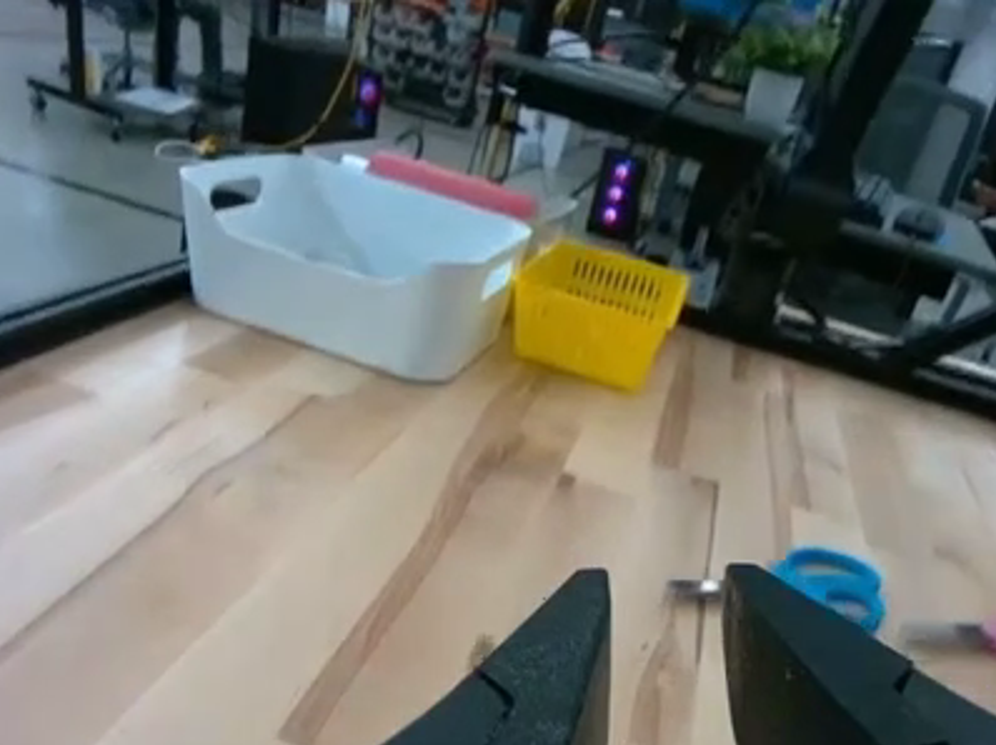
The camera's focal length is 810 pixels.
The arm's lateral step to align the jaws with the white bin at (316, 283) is 17.5 centimetres left.
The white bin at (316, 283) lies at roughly 47.9 centimetres from the camera.
